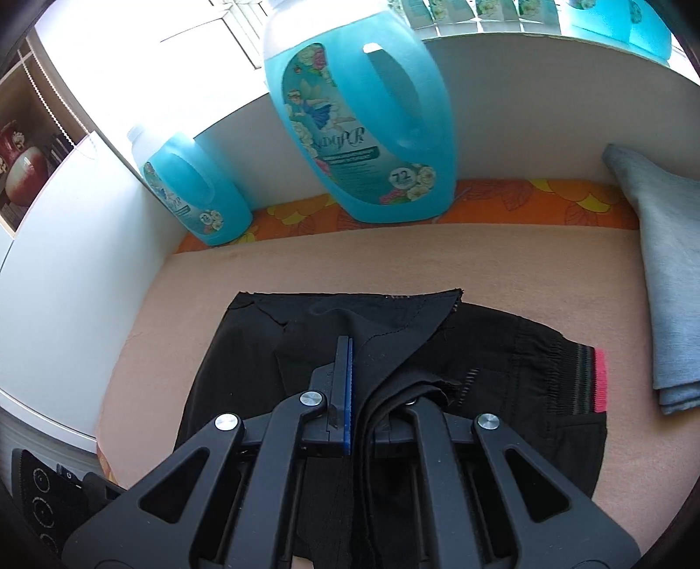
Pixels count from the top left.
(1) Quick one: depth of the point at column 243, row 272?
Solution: 0.375 m
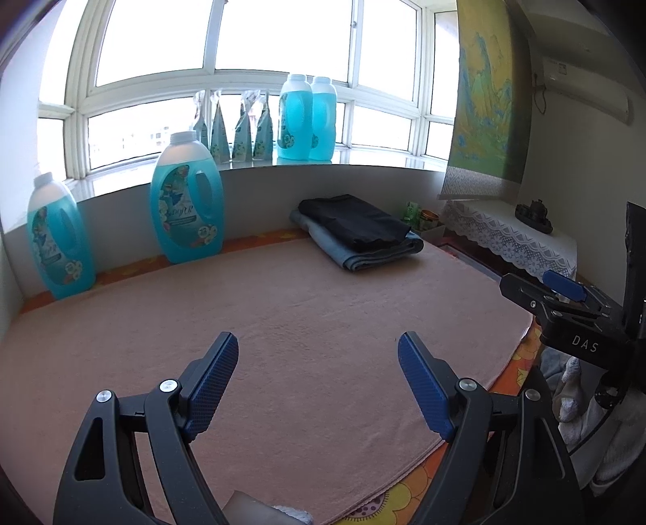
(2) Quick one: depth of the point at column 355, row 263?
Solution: 0.492 m
